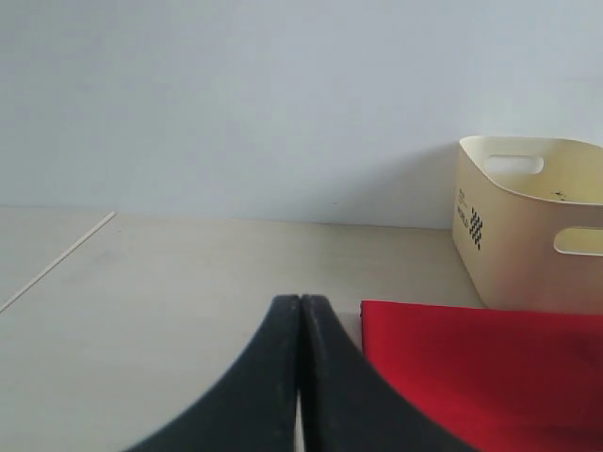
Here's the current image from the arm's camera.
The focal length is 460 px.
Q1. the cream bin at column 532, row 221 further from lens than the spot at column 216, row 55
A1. no

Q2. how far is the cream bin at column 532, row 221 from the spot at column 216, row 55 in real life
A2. about 0.412 m

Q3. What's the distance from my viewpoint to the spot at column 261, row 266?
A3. about 0.563 m

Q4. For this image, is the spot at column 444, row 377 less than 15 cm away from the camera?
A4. no

